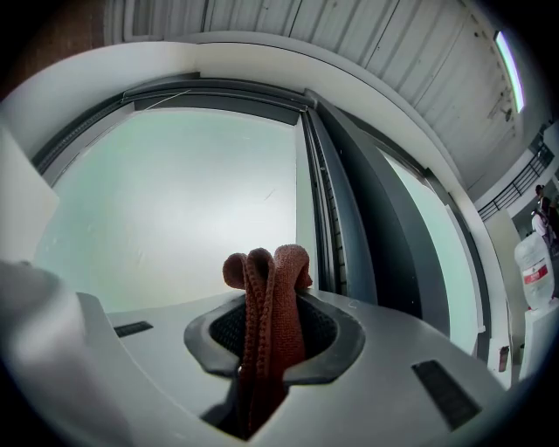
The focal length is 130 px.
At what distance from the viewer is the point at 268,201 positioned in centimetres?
21.8

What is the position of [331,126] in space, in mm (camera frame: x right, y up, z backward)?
(115, 205, -239)

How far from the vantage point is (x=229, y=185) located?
21.5 cm

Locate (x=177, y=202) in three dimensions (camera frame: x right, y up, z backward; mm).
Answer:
(-156, 27, -174)

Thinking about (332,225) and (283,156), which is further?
(283,156)

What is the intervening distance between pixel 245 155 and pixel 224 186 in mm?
104

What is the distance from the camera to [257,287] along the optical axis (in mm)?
77

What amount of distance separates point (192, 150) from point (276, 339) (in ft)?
1.127

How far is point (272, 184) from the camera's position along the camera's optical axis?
0.242m

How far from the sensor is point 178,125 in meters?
0.289

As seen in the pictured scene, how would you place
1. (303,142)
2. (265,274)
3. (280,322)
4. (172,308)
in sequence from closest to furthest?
(280,322), (265,274), (172,308), (303,142)

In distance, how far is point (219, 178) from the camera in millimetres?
218

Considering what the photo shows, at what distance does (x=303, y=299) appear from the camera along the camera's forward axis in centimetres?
8.0

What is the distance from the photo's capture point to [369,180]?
128 mm

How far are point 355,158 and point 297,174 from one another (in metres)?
0.125

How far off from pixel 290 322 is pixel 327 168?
166mm

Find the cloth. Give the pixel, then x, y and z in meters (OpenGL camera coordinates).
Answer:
(266,280), at (-0.008, -0.040, -0.082)

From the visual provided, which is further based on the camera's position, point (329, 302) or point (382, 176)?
point (382, 176)
